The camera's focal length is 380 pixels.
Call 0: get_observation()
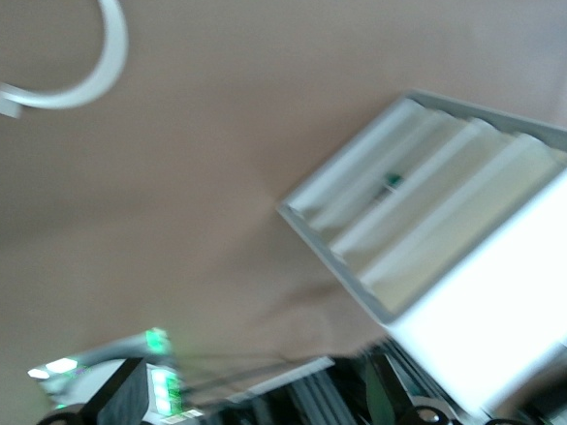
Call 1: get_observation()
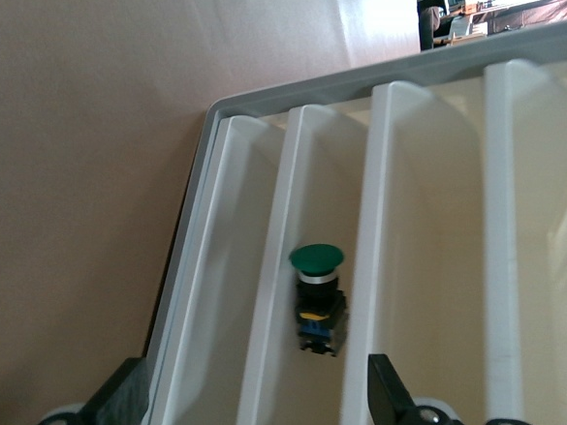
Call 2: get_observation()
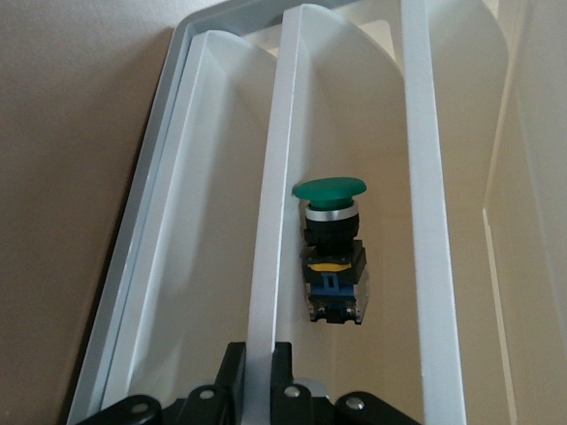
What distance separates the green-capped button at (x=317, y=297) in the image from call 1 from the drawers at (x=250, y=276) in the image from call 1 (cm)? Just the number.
8.0
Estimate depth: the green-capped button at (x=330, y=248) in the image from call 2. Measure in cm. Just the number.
19.5
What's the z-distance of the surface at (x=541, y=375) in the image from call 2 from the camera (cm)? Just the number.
25.9
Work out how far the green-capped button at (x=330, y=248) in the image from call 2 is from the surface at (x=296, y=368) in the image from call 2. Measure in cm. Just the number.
6.3
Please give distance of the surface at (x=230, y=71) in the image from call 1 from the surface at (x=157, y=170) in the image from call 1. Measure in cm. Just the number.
13.2
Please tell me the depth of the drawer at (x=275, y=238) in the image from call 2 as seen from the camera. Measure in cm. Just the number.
16.5
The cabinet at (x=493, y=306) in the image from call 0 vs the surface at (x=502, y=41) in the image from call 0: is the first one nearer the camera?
yep
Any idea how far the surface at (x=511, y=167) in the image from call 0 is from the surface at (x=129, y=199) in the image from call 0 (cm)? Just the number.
46.8
